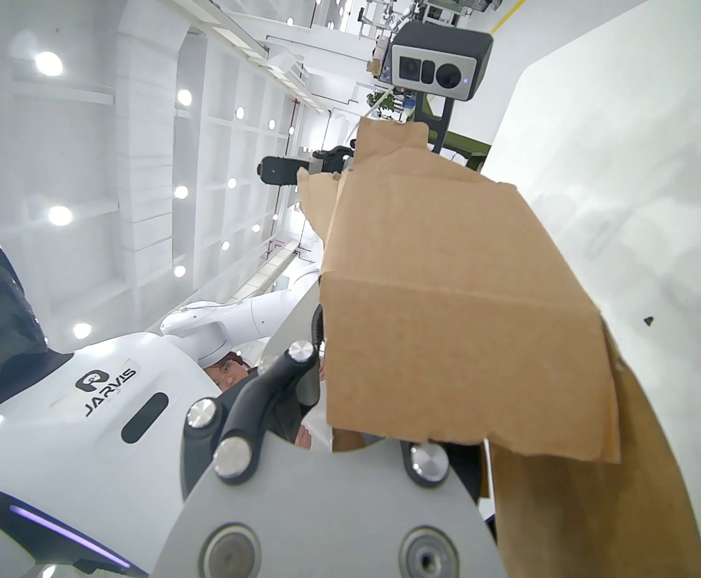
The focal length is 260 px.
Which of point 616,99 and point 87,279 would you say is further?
point 87,279

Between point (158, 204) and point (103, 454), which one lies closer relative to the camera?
point (103, 454)

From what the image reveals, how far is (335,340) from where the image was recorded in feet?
0.207

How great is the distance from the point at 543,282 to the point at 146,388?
0.429 metres

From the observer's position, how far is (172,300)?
4.462 metres

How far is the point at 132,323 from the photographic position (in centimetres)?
389.6

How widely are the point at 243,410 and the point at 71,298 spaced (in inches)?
186.48

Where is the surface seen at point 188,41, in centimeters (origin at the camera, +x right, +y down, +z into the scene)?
(-226.0, -334.0, 340.0)

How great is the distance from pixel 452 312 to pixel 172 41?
4.913 metres

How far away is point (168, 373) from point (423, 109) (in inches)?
17.97

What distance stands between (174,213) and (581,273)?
5133mm

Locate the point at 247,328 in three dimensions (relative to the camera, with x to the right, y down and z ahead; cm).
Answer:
(-20.8, 10.9, 54.4)

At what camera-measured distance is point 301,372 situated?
81 millimetres

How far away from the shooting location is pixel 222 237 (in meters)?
5.126

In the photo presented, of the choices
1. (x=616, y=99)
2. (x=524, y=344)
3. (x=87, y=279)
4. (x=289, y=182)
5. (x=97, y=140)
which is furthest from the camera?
(x=87, y=279)

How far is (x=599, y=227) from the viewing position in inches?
9.97

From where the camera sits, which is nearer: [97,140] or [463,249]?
[463,249]

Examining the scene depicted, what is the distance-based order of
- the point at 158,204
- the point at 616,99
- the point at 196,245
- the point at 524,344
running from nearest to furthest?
the point at 524,344, the point at 616,99, the point at 158,204, the point at 196,245

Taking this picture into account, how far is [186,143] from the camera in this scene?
3874 mm

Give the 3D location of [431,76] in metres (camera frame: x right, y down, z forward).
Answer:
(0.062, -0.144, 0.181)

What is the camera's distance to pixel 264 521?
4.6cm

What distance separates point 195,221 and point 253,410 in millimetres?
5042

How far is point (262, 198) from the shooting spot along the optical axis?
19.588 ft
